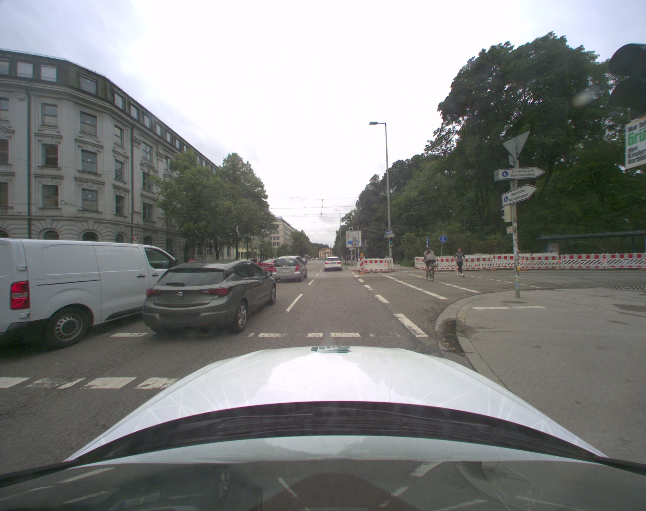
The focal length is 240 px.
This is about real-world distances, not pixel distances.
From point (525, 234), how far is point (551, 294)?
68.1ft

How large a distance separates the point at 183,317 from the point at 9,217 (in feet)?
115

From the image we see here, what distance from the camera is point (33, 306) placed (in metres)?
3.64

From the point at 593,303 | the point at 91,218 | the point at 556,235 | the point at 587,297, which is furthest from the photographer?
the point at 91,218

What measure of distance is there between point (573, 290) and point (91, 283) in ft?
47.8

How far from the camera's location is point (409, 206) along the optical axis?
115 feet

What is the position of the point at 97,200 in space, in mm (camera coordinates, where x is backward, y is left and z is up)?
(-26988, 25698, 5854)

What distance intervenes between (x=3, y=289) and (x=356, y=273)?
59.1 ft

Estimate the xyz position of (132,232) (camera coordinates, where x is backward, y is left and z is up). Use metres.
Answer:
(-30.55, 24.62, 2.65)

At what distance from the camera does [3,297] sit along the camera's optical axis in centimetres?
335

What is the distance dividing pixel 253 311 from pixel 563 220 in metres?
30.1

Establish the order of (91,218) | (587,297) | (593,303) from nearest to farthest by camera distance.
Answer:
(593,303) → (587,297) → (91,218)

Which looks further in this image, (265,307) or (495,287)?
(495,287)

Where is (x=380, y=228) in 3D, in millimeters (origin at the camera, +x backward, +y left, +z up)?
(-41418, -9039, 4257)

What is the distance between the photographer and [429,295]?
8.78 m

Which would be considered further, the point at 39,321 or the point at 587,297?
the point at 587,297

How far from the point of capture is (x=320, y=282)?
14221mm

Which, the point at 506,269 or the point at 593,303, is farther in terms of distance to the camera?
the point at 506,269

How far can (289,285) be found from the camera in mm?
13039

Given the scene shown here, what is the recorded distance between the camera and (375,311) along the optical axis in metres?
6.53

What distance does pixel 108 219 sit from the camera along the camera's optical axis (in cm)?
2754

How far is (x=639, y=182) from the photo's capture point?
90.4ft

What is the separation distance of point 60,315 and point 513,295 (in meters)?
11.9
